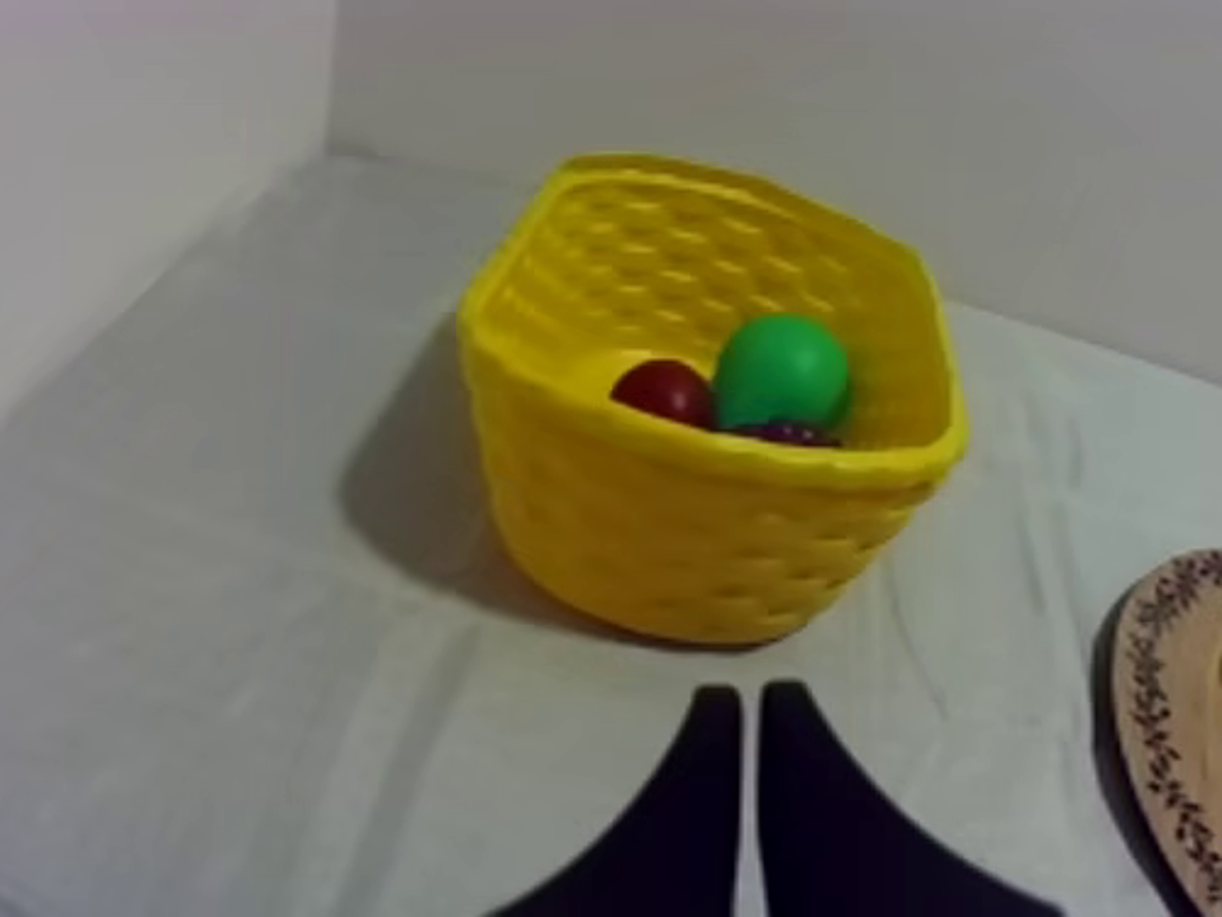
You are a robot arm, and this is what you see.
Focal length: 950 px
For a 23 cm opening, is the yellow basket narrow enough? Format: JSON
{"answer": true}
How far does the camera sit from the yellow basket, in centimeters? Roughly is fine. Format: JSON
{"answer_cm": 30}
the depth at the red fruit at [664, 386], in centimeters? Roughly is fine. Format: JSON
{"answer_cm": 41}
